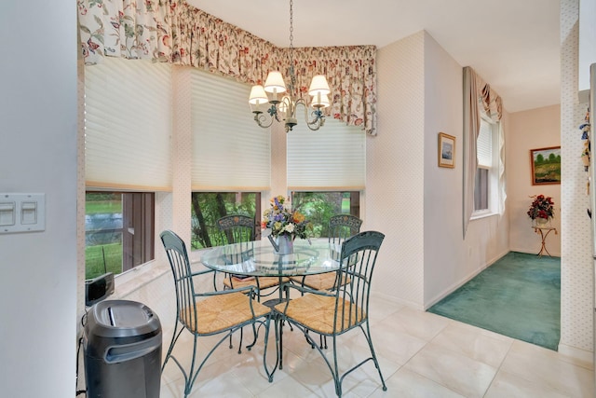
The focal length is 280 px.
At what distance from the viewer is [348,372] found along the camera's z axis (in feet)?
5.63

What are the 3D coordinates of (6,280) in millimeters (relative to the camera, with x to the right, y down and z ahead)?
(-932, 259, 893)

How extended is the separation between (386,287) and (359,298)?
354 millimetres

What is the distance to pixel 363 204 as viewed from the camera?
3439mm

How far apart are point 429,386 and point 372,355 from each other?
0.38 m

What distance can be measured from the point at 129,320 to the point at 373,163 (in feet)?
9.25

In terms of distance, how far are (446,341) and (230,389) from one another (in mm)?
1738

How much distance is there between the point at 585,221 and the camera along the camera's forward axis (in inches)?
81.7

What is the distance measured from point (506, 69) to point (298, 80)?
2.85m

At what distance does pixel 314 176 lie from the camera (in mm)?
3383

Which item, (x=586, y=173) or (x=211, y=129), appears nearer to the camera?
(x=586, y=173)

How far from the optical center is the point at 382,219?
3.26 metres

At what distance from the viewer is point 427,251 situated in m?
2.98

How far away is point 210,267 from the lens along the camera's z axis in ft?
6.12

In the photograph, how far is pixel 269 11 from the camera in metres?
2.52

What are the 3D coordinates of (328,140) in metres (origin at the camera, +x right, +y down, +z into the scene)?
(0.37, -0.71, 3.40)

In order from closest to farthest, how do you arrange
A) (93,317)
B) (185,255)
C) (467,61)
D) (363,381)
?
1. (93,317)
2. (185,255)
3. (363,381)
4. (467,61)

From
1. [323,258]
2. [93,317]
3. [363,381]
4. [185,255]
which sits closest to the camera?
[93,317]

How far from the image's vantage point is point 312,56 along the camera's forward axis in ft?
10.5

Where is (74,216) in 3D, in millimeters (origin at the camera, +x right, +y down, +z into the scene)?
(-851, 67, 1062)

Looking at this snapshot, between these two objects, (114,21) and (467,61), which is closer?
(114,21)

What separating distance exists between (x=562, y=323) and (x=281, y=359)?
2.19m
